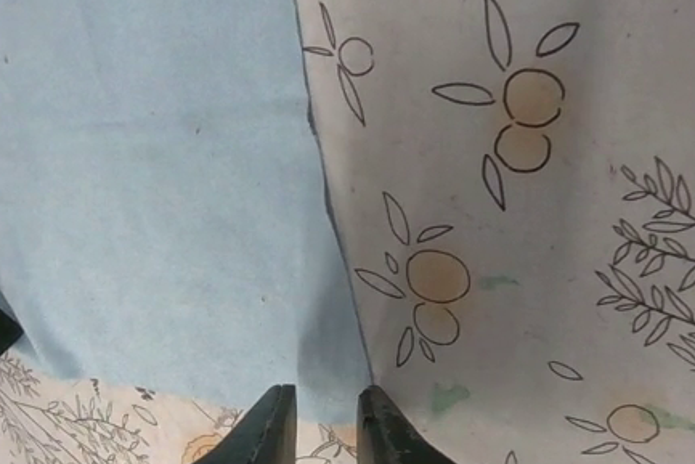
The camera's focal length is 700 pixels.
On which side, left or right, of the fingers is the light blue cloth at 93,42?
Left
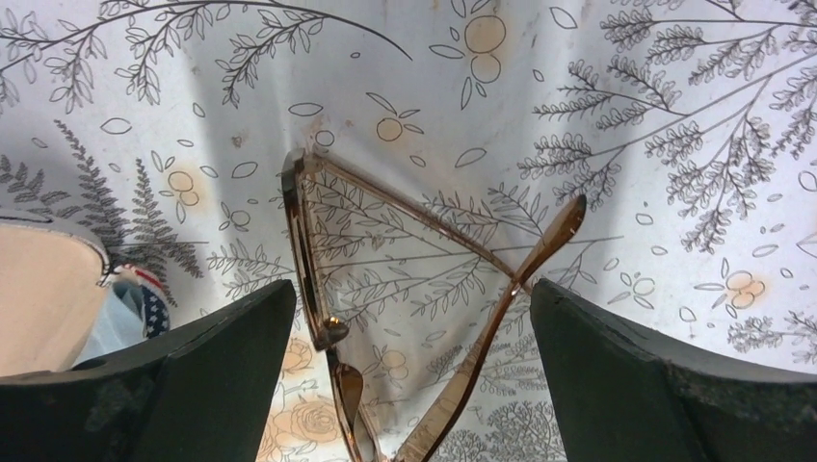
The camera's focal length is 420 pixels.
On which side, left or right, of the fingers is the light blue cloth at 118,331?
Left
